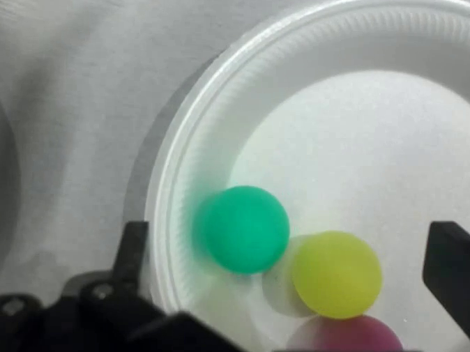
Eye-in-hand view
Tell me if the green ball at (241, 226) is wider than 0.9in. Reply YES or NO.
=> YES
Check whether the yellow-green ball at (337, 271) measures more than 3in from side to side. Reply YES or NO.
=> NO
What is the distance between the camera and the yellow-green ball at (337, 271), in inches? Use a full sentence.
=> The z-distance from the camera to the yellow-green ball at (337, 271) is 9.2in.
